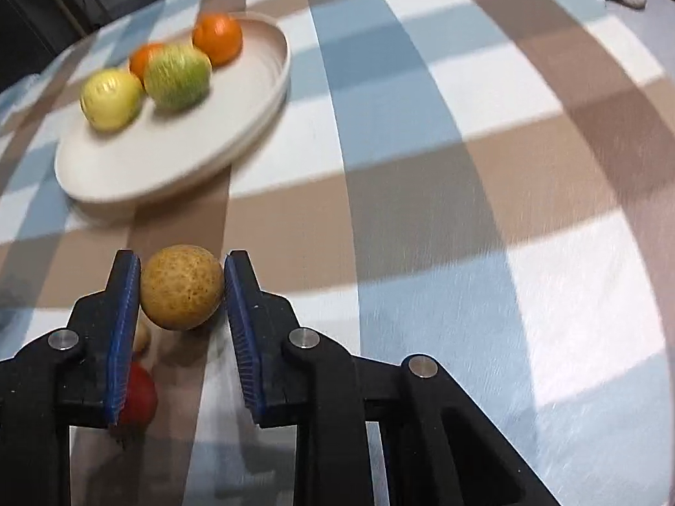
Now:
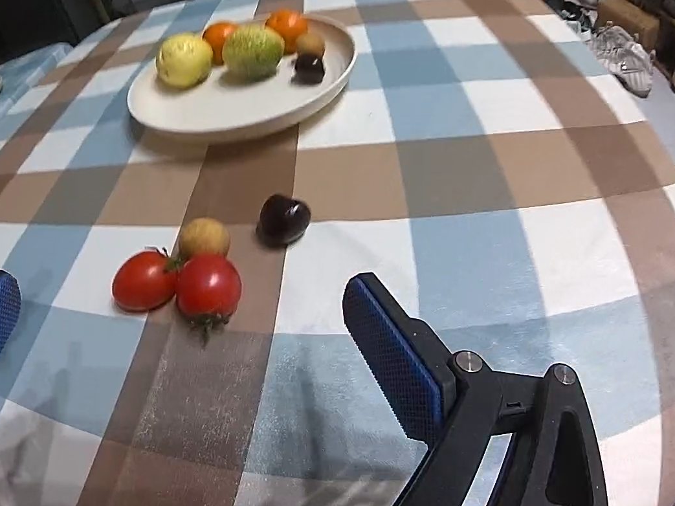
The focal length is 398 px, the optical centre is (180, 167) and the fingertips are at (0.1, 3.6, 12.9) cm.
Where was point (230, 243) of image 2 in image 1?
[150, 338]
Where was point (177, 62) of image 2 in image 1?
[100, 106]
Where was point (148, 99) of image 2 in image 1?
[73, 157]
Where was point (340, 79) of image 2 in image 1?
[272, 96]
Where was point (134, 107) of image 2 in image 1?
[59, 169]
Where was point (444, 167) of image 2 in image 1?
[407, 200]
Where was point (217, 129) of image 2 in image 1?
[135, 191]
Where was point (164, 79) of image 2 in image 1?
[93, 125]
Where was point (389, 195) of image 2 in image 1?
[336, 251]
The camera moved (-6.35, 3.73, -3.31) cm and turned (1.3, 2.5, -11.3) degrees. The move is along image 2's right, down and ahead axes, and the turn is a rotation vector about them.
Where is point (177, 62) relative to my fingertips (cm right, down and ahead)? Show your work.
Match in image 1: (100, 106)
Lens distortion: small
With the camera's turn undone = (100, 106) rotated by (-1.3, -2.5, 11.3) degrees = (95, 98)
Disparity in x = 95 - 177 = -82 px
Pixels from centre = 95 - 180 = -85 px
Depth = (focal length * move right - pixels from centre * move ahead) / disparity = (398 * (-6.35) - (-85) * (-3.31)) / (-82) = (-2527.3 - 281.35) / (-82) = -2808.65 / (-82) = 34.3 cm
Right of the camera ~ -0.2 cm
Down from the camera ~ -9.3 cm
Offset = (right, down, depth) - fingertips = (-0.2, -9.3, 34.3) - (0.1, 3.6, 12.9) = (-0.3, -12.9, 21.4) cm
Is that point where the fingertips would close? no
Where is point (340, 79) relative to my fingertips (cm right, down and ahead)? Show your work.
Match in image 1: (272, 96)
Lens distortion: too large to triangulate
Depth by eye ~ 25.0 cm
Right of the camera ~ 10.9 cm
Down from the camera ~ -6.0 cm
Offset = (right, down, depth) - fingertips = (10.9, -6.0, 25.0) - (0.1, 3.6, 12.9) = (10.8, -9.6, 12.1) cm
Is that point where the fingertips would close? no
